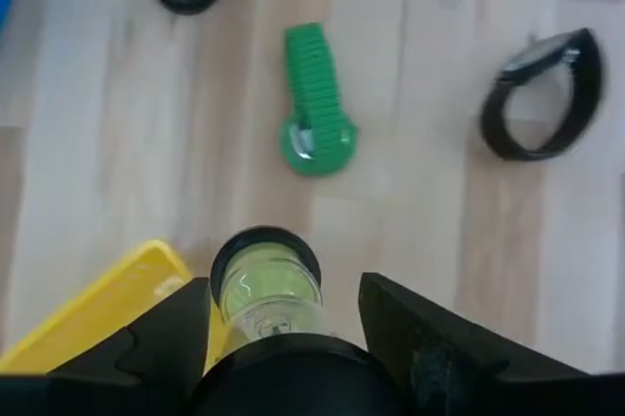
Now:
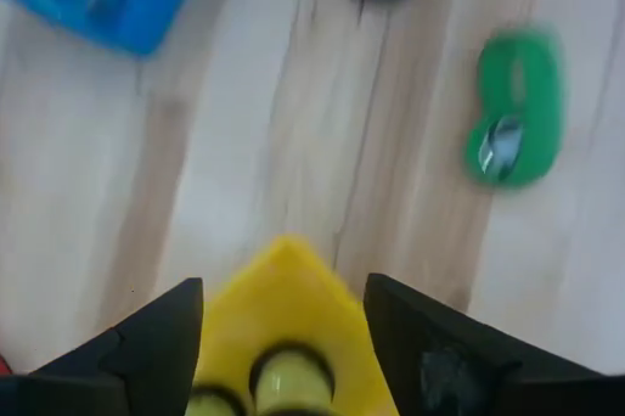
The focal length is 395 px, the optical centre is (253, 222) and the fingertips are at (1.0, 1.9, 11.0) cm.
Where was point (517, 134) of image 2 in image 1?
[310, 133]
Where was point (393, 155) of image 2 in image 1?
[218, 152]
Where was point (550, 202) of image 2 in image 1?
[364, 182]
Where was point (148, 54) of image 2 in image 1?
out of view
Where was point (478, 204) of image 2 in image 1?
[301, 191]
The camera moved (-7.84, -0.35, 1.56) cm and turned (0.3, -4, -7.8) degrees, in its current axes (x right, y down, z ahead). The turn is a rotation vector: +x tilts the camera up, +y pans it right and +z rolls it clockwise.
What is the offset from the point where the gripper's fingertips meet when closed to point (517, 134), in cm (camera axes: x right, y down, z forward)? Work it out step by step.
Match in image 1: (310, 133)
Lens distortion: small
With the camera's turn undone = (310, 133) rotated by (-0.3, 4, 7.8) degrees = (350, 145)
Disparity in x = 350 - 517 = -167 px
Pixels from centre = 350 - 253 = 97 px
Depth = (focal length · move right - pixels from centre · move ahead) / disparity = (395 · (-7.84) - 97 · 1.56) / (-167) = (-3096.8 - 151.32) / (-167) = -3248.12 / (-167) = 19.4 cm
Right of the camera ≈ 13.1 cm
Down from the camera ≈ -4.4 cm
Offset = (right, down, depth) - fingertips = (13.1, -4.4, 19.4) - (1.0, 1.9, 11.0) = (12.1, -6.3, 8.4) cm
If I closed now, would that point be between the fingertips? no
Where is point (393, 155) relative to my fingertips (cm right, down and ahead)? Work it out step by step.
Match in image 1: (218, 152)
Lens distortion: small
With the camera's turn undone = (218, 152) rotated by (-0.3, 4, 7.8) degrees = (255, 152)
Disparity in x = 255 - 393 = -138 px
Pixels from centre = 255 - 253 = 2 px
Depth = (focal length · move right - pixels from centre · move ahead) / disparity = (395 · (-7.84) - 2 · 1.56) / (-138) = (-3096.8 - 3.12) / (-138) = -3099.92 / (-138) = 22.5 cm
Right of the camera = (x - centre x) · depth / focal length = (393 - 253) · 22.5 / 395 = 8.0 cm
Down from the camera = (y - centre y) · depth / focal length = (155 - 222) · 22.5 / 395 = -3.8 cm
Offset = (right, down, depth) - fingertips = (8.0, -3.8, 22.5) - (1.0, 1.9, 11.0) = (7.0, -5.7, 11.5) cm
If I closed now, would that point be between the fingertips? no
